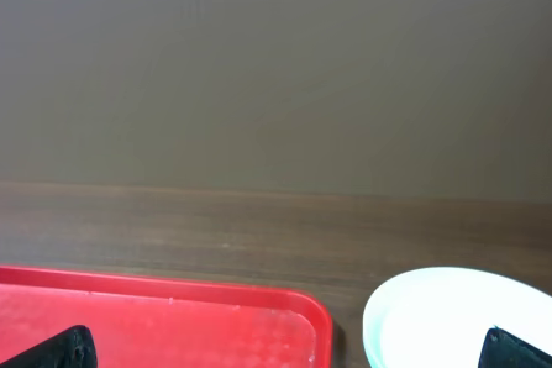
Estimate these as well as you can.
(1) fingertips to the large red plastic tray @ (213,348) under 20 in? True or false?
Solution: True.
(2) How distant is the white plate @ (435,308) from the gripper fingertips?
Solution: About 12.5 in.
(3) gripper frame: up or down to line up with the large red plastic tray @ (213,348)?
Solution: Down.
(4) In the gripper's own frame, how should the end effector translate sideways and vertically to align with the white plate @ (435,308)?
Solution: 5.4 in to the right, then 6.9 in down.
